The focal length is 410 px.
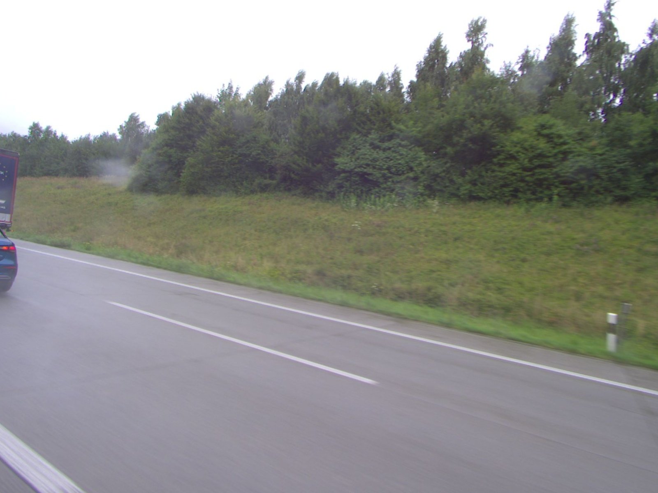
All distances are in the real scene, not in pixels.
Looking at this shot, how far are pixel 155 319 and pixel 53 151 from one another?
1488cm

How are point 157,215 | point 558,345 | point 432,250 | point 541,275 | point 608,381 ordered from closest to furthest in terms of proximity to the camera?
point 608,381, point 558,345, point 541,275, point 432,250, point 157,215

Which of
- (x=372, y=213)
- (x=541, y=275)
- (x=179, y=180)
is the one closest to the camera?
(x=541, y=275)

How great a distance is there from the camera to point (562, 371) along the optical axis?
723cm

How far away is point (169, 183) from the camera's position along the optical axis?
38.0m

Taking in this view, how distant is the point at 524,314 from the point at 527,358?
611 centimetres

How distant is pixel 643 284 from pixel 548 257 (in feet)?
11.5

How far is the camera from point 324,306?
1212cm

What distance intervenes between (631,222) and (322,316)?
17.1 meters

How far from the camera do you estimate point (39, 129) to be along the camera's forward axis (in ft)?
57.8

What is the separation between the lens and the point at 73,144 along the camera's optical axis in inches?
726

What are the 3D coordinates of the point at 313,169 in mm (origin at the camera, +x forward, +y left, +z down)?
(29166, 1109, -5255)

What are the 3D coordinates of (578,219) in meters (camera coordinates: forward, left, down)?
(20.39, -12.70, -1.31)

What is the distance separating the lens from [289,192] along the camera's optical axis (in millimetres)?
32281

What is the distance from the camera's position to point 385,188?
2641 centimetres

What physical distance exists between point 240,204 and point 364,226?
11564 mm

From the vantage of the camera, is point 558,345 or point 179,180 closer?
point 558,345

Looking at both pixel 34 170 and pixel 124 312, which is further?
pixel 34 170

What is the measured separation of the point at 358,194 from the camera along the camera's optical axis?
27350mm

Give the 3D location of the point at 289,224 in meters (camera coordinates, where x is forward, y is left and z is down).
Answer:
(25.55, 2.45, -1.31)

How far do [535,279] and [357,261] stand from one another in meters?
7.31

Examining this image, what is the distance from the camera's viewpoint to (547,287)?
14785mm

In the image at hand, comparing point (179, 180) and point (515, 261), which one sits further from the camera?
point (179, 180)
